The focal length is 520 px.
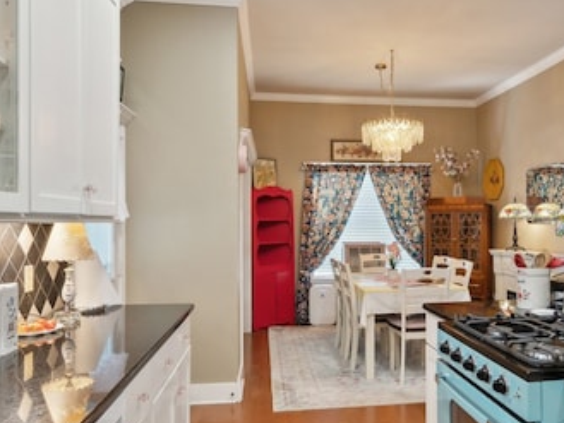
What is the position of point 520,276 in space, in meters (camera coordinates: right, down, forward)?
(1.10, 0.30, 2.24)

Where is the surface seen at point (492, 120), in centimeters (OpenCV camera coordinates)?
(271, -117, 632)

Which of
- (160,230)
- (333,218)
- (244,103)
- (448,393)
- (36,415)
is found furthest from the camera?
(333,218)

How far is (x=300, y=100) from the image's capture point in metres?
6.78

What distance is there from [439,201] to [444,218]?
0.23m

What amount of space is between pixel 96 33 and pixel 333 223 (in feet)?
16.0

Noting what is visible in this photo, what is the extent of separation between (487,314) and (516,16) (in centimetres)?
292

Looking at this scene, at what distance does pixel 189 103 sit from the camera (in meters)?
3.88

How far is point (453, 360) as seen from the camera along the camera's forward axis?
6.34ft

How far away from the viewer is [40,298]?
2532mm

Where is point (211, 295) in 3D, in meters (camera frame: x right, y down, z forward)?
(-0.49, 0.62, 3.85)

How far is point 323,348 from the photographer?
17.4 ft

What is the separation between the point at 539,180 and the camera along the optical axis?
16.8 ft

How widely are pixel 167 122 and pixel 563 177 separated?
3.63 metres

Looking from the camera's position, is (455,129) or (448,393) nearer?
(448,393)

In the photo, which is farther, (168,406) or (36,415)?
(168,406)

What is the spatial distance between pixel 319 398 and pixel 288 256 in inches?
118

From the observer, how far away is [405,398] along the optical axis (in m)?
3.72

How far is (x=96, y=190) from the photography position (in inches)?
86.0

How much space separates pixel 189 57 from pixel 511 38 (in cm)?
284

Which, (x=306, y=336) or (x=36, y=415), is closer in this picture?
(x=36, y=415)

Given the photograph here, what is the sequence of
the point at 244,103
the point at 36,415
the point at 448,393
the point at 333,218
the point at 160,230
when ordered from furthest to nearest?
1. the point at 333,218
2. the point at 244,103
3. the point at 160,230
4. the point at 448,393
5. the point at 36,415

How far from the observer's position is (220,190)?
3.86 meters
